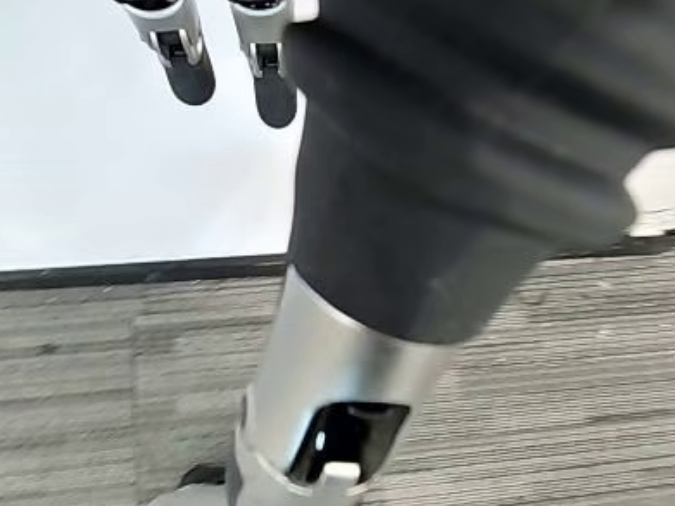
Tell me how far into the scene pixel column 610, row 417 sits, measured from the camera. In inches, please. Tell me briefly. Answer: Pixel column 610, row 417 has a depth from the camera of 26.0 inches.
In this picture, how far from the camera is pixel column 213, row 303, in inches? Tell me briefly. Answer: In this image, the depth of pixel column 213, row 303 is roughly 23.5 inches.
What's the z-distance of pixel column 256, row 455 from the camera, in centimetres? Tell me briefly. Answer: The range from the camera to pixel column 256, row 455 is 10.0 centimetres.
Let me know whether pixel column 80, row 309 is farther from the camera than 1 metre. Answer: no
